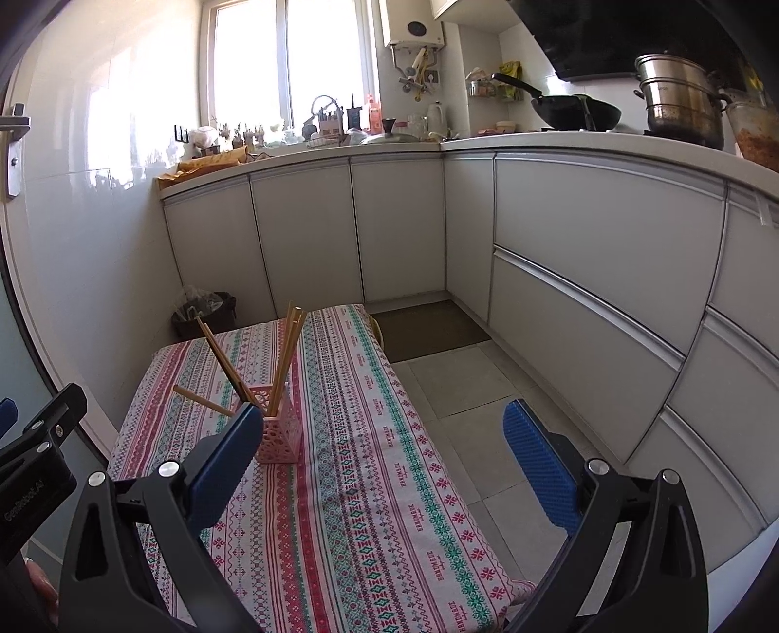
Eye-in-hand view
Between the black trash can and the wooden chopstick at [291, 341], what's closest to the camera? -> wooden chopstick
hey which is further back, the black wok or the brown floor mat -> brown floor mat
